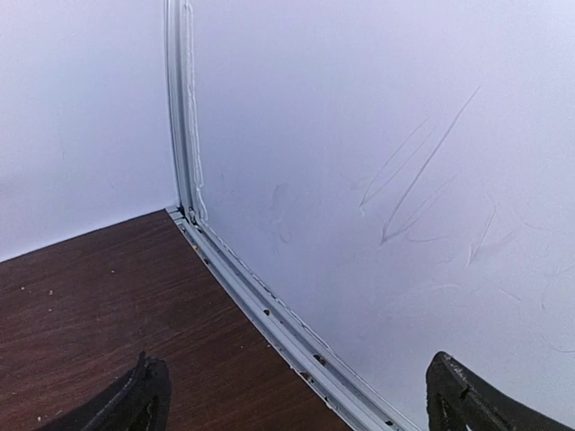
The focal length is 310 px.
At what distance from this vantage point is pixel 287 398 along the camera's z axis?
0.769 feet

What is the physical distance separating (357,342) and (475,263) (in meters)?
0.15

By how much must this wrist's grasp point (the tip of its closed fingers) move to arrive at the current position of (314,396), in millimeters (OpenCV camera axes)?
(18, 108, 145)

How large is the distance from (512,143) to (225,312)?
0.31 metres

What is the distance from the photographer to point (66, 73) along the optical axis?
1.136ft

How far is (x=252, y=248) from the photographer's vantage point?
410 millimetres

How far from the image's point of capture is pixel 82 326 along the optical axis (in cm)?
27.6

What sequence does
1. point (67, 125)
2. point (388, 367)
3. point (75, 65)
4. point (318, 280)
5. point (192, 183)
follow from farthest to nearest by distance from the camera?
point (192, 183) > point (67, 125) > point (75, 65) > point (318, 280) > point (388, 367)

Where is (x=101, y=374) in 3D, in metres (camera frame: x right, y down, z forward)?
(-0.186, 0.158, 0.229)

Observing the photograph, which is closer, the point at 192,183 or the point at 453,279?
the point at 453,279

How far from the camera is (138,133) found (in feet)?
1.53

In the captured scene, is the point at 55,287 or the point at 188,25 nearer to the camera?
the point at 55,287

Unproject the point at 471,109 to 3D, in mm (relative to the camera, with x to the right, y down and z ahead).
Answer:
(102, -59, 146)

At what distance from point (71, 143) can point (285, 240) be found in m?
0.38

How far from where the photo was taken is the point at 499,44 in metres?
0.12

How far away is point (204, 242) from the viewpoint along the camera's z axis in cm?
46.2

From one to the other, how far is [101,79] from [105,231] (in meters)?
0.25

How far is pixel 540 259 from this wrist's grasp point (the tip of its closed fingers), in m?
0.15

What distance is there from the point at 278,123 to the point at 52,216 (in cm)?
42.5

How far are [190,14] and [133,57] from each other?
118 millimetres

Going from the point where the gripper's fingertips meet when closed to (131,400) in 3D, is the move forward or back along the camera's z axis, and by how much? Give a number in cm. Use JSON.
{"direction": "back", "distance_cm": 2.4}

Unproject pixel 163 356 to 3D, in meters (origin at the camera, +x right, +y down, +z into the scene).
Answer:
(-0.127, 0.142, 0.261)

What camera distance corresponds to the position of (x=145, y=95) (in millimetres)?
448

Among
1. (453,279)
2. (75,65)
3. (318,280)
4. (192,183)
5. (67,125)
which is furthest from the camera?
(192,183)

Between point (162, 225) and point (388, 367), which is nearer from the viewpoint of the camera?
point (388, 367)

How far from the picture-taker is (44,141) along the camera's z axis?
363 mm

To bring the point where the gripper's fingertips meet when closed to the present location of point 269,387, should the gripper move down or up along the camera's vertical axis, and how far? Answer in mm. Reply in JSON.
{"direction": "down", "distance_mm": 102}
